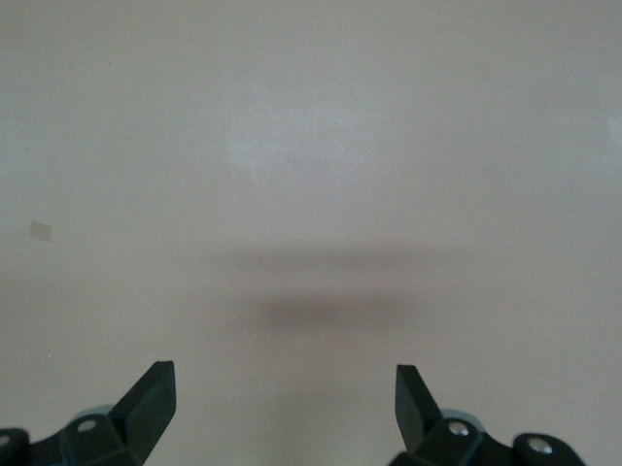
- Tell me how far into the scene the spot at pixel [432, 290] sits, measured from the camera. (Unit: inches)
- Around 22.0 in.
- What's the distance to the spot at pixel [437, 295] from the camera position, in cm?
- Around 56.1 cm.
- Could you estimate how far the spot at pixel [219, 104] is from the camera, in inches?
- Around 20.6 in.
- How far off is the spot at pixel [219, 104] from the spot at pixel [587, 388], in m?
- Around 0.704 m.
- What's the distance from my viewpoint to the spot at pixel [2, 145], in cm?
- Around 52.6 cm.
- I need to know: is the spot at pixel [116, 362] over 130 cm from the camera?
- No.
